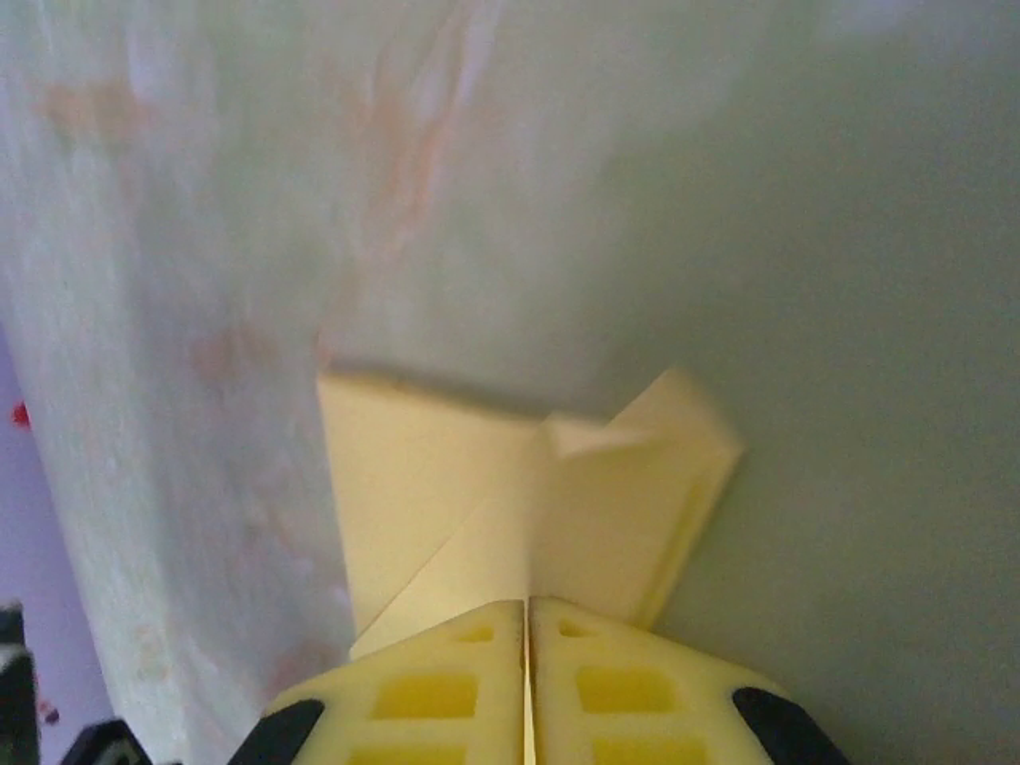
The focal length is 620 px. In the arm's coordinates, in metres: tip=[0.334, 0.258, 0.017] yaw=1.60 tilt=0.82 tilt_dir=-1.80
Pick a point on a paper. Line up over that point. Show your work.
Paper: at (472, 506)
Where the gripper would land: (543, 615)
Error right in the picture ≈ -0.016 m
Error up in the picture ≈ 0.014 m
Picture right, in the arm's axes = (cos(yaw), sin(yaw)) = (cos(1.60), sin(1.60)) = (-0.029, 1.000)
Picture up, in the arm's axes = (-sin(yaw), cos(yaw)) = (-1.000, -0.029)
Move = error right × picture right + error up × picture up = -0.016 × (-0.029, 1.000) + 0.014 × (-1.000, -0.029) = (-0.014, -0.016) m
New position = tip + move = (0.334, 0.258) + (-0.014, -0.016) = (0.320, 0.242) m
Length of the move = √((-0.014)² + (-0.016)²) = 0.021 m
Lined up before the move (within 0.02 m)? 0.021 ≥ 0.02, so no
